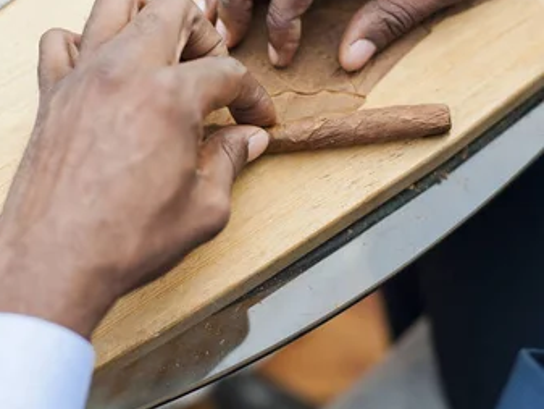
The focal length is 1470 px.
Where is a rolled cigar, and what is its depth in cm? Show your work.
Pixel: (360, 128)
Edge pixels: (270, 139), (449, 117)
Size in pixels = sqrt((449 - 270)^2 + (139 - 117)^2) = 180 px
Real size ≈ 7.6 cm
Depth = focal length * real size / size in pixels = 1470 * 7.6 / 180 = 62.1 cm
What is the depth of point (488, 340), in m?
0.77
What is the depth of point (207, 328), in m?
0.61
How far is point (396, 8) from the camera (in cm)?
63.3
